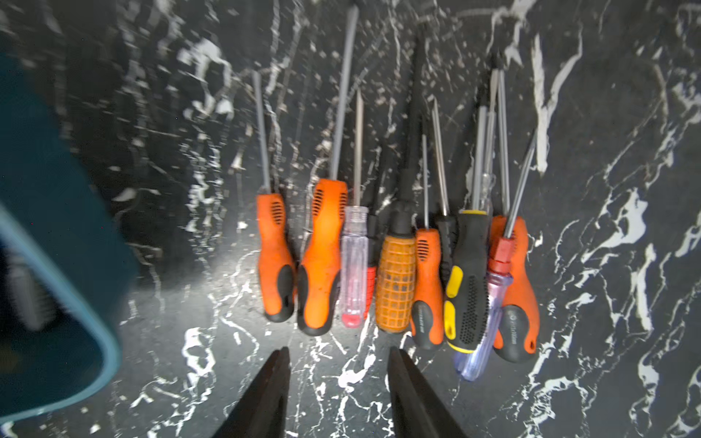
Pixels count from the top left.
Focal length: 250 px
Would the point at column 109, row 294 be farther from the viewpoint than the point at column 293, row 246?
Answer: No.
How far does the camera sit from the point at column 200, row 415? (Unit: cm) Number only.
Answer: 21.7
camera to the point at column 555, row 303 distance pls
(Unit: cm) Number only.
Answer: 19.8
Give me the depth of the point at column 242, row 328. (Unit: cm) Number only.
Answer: 19.8
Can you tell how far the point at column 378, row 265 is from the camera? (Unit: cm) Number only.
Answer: 17.7
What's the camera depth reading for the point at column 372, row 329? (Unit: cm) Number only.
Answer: 20.0
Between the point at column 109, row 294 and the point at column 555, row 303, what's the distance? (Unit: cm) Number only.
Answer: 30.2
